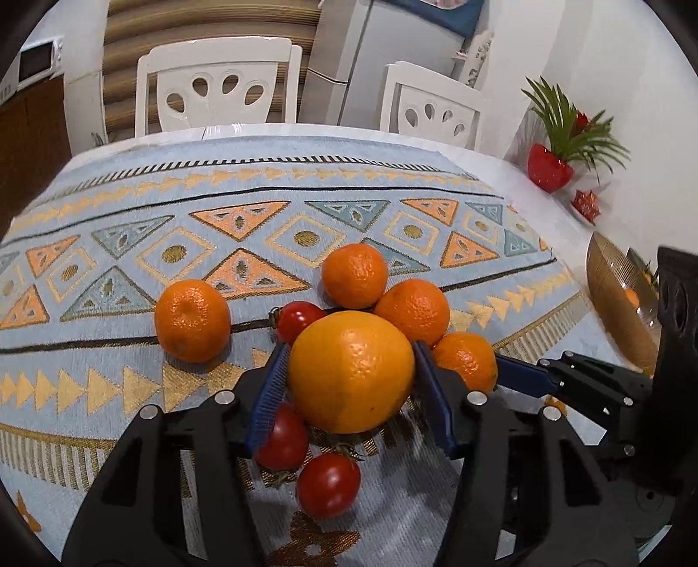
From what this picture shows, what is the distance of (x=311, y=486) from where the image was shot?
0.267 feet

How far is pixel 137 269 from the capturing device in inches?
5.65

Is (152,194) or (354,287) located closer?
(354,287)

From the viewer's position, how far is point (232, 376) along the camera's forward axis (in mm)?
124

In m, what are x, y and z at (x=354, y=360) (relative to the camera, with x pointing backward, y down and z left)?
(-0.094, 0.029, -0.002)

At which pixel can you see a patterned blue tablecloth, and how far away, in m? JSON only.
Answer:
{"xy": [218, 209], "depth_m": 0.198}

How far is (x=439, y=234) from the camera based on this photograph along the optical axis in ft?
0.816

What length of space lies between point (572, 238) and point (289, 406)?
2.003 ft

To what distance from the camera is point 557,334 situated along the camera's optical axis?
201 mm

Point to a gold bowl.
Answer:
[610,297]

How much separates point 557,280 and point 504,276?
108 mm

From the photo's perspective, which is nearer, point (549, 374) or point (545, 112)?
point (549, 374)

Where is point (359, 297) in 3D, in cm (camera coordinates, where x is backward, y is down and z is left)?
(-15.1, 1.0, -0.6)

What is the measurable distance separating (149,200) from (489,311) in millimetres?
309

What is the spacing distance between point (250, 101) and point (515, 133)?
73.7 cm

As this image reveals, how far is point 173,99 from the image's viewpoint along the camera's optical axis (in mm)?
387

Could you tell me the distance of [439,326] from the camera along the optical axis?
0.454 ft

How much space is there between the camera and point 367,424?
0.098 m

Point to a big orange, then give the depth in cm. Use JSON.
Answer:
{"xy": [351, 370], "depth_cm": 9.3}

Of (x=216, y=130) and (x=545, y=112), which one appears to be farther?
(x=545, y=112)

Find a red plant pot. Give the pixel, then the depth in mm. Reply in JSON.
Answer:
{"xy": [547, 172], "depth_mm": 565}
